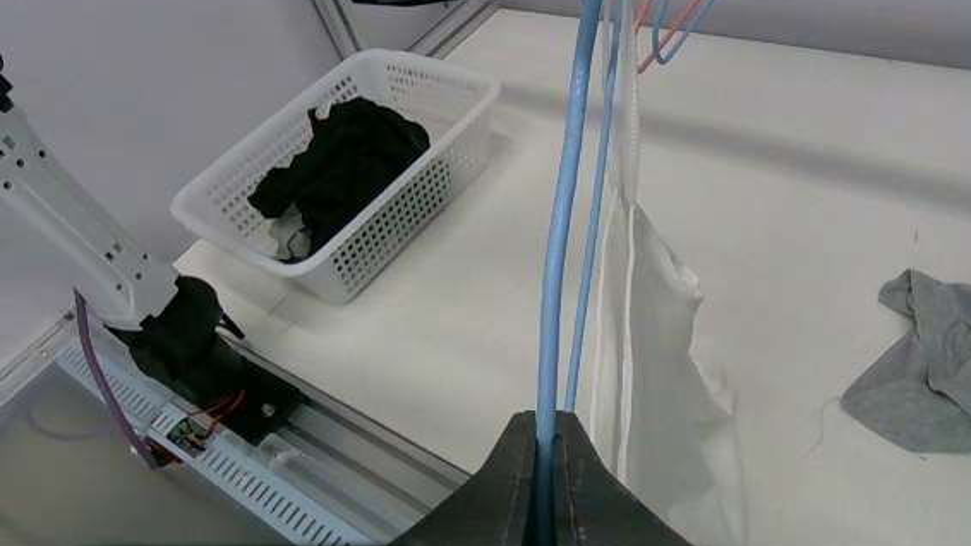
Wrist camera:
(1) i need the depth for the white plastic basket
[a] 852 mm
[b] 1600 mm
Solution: a
